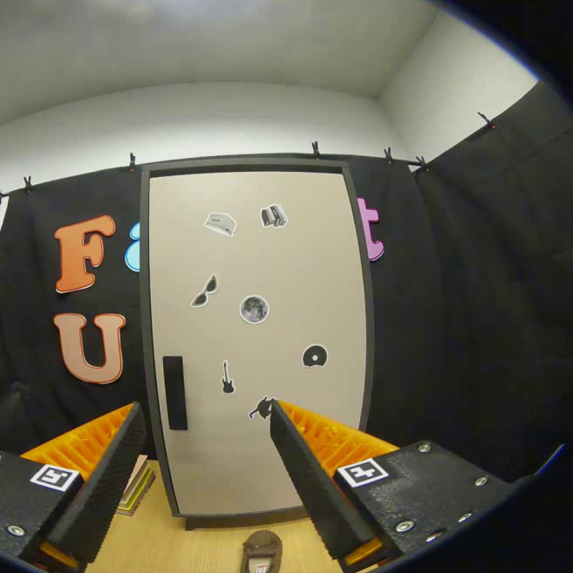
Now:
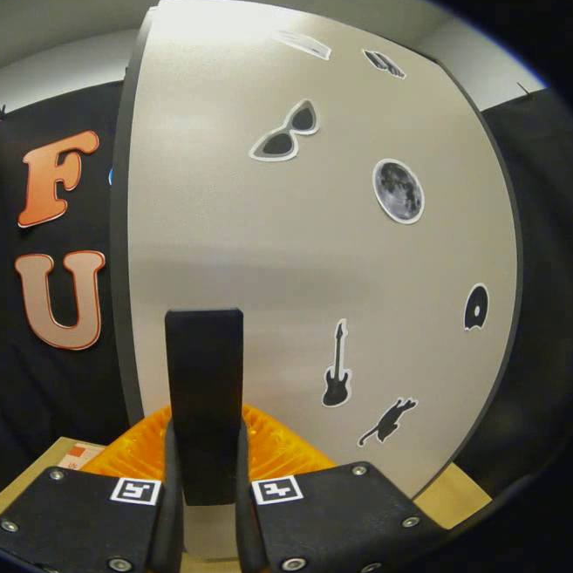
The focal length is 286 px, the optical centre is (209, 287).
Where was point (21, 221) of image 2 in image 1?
[58, 288]
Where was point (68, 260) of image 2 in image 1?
[97, 319]
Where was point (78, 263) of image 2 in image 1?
[105, 322]
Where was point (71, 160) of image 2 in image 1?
[94, 241]
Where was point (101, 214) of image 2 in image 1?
[120, 287]
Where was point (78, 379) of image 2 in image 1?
[102, 406]
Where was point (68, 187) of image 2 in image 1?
[94, 263]
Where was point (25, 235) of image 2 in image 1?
[62, 298]
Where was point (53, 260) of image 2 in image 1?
[85, 319]
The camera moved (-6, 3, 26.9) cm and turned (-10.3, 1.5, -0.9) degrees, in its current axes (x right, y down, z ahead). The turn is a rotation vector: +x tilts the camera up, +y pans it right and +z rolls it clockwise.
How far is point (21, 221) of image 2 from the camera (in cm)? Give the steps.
Same point in image 1: (58, 288)
Lens distortion: too large to triangulate
Depth ≈ 66.2 cm
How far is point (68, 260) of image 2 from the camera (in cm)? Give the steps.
Same point in image 1: (97, 319)
Lens distortion: too large to triangulate
Depth ≈ 64.0 cm
